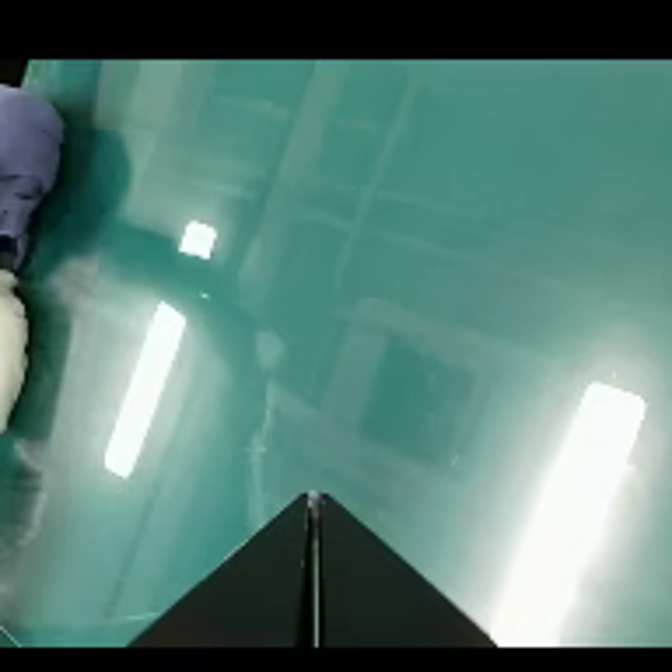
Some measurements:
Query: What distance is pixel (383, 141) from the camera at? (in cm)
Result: ~56.6 cm
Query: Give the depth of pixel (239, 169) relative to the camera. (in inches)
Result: ~25.3 in
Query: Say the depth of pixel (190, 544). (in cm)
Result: ~60.2 cm
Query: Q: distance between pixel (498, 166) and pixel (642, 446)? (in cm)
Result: ~19.0 cm
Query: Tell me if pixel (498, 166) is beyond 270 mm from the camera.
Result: yes
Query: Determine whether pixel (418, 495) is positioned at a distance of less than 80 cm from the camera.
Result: yes
